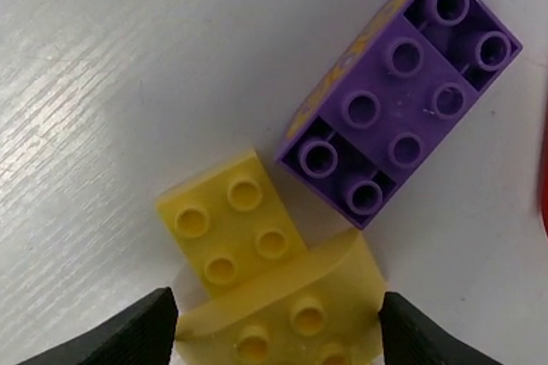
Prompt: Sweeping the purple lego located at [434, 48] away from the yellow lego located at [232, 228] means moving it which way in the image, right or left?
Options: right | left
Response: right

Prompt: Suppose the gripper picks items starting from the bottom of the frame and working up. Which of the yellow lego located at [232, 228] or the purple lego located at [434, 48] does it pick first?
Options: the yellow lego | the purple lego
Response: the yellow lego

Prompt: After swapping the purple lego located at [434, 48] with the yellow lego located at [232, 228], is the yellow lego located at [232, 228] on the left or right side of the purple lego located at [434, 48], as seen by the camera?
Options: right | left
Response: right

